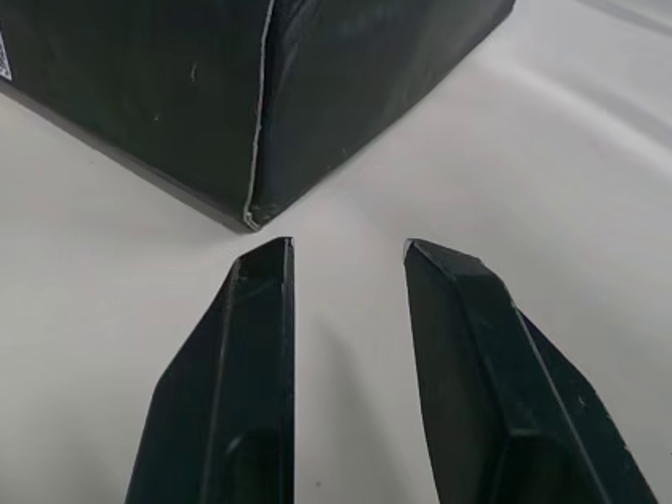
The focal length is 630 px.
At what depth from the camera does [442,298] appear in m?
0.083

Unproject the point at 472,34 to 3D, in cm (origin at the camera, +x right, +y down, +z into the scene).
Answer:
(4.9, -7.8, 22.5)

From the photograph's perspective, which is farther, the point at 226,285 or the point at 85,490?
the point at 85,490

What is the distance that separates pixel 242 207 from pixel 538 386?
0.101 metres

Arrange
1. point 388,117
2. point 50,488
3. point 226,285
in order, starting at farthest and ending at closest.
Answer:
point 388,117 → point 50,488 → point 226,285

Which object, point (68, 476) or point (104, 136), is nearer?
point (68, 476)

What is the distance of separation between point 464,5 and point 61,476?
0.169 m

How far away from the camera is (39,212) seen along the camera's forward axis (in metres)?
0.160

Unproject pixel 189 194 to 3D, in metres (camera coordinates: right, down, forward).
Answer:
(-0.040, -0.016, 0.170)

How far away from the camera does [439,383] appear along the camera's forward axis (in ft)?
0.274

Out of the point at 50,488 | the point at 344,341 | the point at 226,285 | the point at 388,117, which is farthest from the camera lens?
the point at 388,117

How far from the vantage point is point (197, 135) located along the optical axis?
0.149m

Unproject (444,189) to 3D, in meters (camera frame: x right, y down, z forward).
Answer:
(0.032, -0.019, 0.188)

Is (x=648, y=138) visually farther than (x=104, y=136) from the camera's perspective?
Yes

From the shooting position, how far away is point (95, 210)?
16.3 cm

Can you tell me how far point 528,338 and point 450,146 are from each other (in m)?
0.136

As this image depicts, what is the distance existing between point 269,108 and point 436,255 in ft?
0.199

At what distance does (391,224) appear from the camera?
0.575ft

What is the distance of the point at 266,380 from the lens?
6.6 centimetres

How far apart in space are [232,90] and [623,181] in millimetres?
132

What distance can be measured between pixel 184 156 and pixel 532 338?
4.25 inches

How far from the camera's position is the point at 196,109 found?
0.474ft

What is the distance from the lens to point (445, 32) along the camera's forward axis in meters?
0.195
